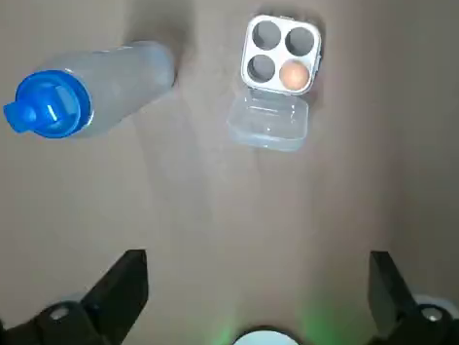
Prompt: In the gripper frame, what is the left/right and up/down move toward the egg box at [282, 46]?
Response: 0.4 centimeters to the right, 12.5 centimeters up

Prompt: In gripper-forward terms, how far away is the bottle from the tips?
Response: about 19.7 centimeters

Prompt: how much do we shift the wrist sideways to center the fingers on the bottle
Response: 18.1 centimeters to the left

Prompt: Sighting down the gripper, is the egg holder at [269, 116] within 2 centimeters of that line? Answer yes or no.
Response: no

